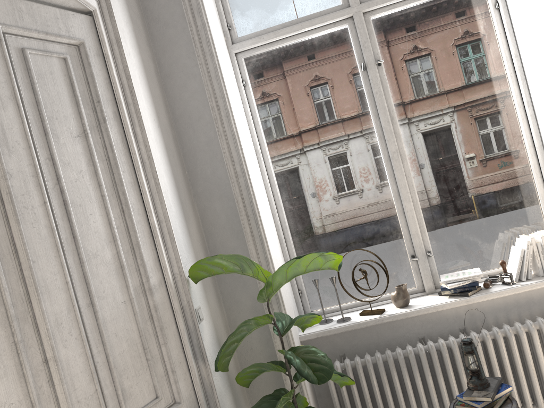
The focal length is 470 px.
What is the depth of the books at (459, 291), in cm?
295.6
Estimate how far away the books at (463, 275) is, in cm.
295.9
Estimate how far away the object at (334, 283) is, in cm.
302.6
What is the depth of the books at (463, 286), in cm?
295.4
